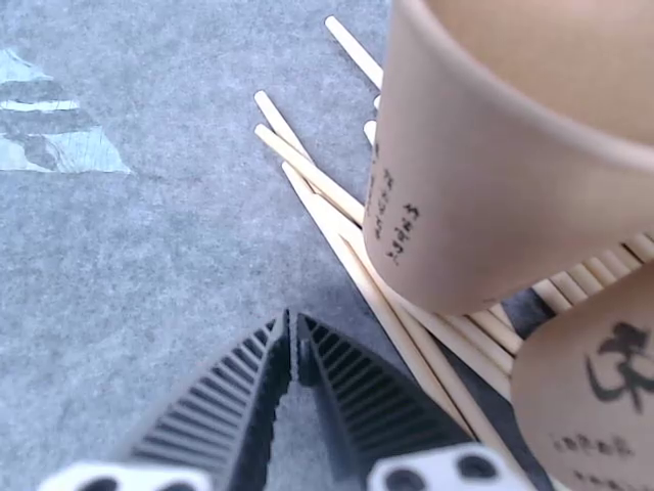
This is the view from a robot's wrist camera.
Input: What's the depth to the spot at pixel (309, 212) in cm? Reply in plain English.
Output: I'd estimate 16.5 centimetres.
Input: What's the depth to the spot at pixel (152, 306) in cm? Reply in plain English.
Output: I'd estimate 15.7 centimetres.
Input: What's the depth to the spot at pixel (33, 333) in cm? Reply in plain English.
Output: I'd estimate 15.5 centimetres.
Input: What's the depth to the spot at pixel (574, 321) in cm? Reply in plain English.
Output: I'd estimate 10.8 centimetres.
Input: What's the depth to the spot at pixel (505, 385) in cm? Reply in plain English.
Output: I'd estimate 14.5 centimetres.
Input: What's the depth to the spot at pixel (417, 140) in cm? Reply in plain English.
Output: I'd estimate 7.4 centimetres.
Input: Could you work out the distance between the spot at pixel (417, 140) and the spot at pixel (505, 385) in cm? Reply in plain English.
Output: Roughly 10.2 centimetres in a straight line.
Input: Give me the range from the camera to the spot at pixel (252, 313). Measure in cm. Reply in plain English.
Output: 15.6 centimetres or so.
